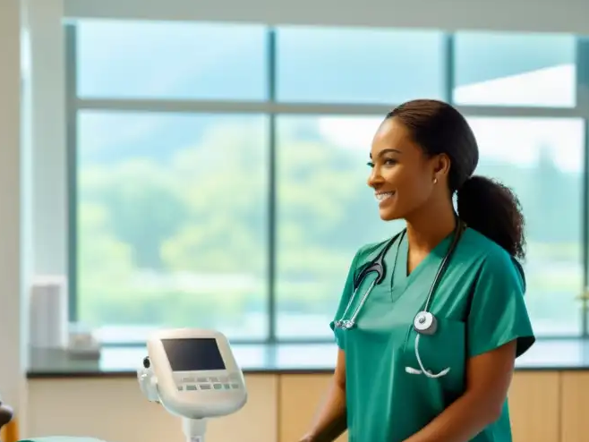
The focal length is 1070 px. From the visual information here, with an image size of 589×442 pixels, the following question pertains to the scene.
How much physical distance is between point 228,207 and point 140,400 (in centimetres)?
133

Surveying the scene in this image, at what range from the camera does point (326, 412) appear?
2.48 metres

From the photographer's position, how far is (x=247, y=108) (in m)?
4.94

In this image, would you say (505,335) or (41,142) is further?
(41,142)

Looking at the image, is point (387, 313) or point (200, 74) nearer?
point (387, 313)

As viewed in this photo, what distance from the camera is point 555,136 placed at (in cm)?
526

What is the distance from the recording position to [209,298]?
5.02m

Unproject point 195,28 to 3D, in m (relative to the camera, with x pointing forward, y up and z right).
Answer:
(4.94, 0.89, -0.46)

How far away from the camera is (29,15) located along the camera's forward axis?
4618 millimetres

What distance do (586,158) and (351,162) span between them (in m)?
1.17

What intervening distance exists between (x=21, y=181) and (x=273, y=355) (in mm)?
1367

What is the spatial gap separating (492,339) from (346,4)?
3006 mm

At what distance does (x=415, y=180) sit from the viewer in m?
2.22

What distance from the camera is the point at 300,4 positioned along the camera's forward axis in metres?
4.85

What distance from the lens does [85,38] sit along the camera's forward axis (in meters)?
4.84

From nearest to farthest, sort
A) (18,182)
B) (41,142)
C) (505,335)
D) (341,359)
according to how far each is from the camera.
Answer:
(505,335)
(341,359)
(18,182)
(41,142)

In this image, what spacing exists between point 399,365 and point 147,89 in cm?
296

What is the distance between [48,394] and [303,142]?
181cm

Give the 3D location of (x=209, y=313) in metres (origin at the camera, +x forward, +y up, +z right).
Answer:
(5.03, -0.44, -0.40)

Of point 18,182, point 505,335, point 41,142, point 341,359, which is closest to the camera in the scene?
point 505,335

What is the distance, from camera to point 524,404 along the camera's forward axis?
408 cm

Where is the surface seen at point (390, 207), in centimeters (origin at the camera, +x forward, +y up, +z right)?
(224, 3, 20)
